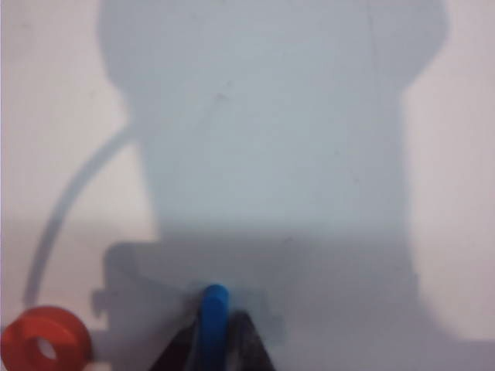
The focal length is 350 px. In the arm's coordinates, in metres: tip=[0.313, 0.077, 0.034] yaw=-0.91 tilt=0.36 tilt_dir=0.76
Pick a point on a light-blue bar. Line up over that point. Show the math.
Light-blue bar: pixel (214, 321)
Going straight down, the gripper lands at: (219, 321)
Offset right in the picture ≈ 0.000 m
Offset up in the picture ≈ 0.003 m
Picture right, in the arm's axes = (cos(yaw), sin(yaw)) = (cos(-0.91), sin(-0.91)) = (0.614, -0.790)
Picture up, in the arm's axes = (-sin(yaw), cos(yaw)) = (0.790, 0.614)
Move = offset right × picture right + offset up × picture up = 0.000 × (0.614, -0.790) + 0.003 × (0.790, 0.614) = (0.002, 0.002) m
Goal = tip + move = (0.313, 0.077) + (0.002, 0.002) = (0.315, 0.079) m
Length of the move = √(0.002² + 0.002²) = 0.003 m
Already lined up (within 0.02 m)? 0.003 < 0.02, so yes
